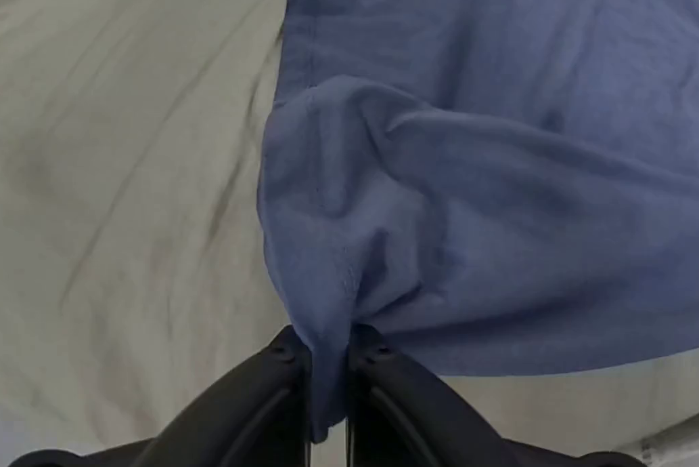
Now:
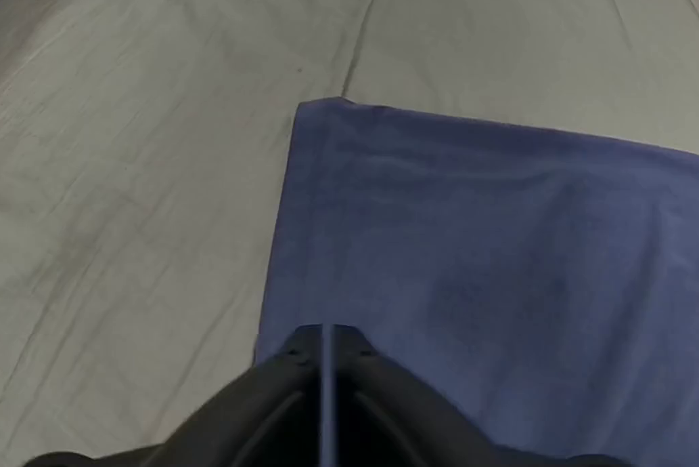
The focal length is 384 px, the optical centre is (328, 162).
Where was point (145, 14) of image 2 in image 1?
out of view
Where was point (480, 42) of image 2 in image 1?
out of view
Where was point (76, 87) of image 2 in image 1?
out of view
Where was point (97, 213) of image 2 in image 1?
out of view
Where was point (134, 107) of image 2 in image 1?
out of view
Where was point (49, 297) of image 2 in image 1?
[105, 25]
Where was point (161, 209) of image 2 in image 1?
out of view
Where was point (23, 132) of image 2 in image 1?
out of view
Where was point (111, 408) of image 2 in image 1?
[160, 77]
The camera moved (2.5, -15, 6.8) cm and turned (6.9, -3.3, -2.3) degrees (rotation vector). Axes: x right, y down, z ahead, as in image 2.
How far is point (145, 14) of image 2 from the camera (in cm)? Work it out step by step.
Same point in image 1: out of view, so can't triangulate
Estimated depth ≈ 32.6 cm
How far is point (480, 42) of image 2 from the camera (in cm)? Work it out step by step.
Same point in image 1: out of view, so can't triangulate
Estimated depth ≈ 30.4 cm
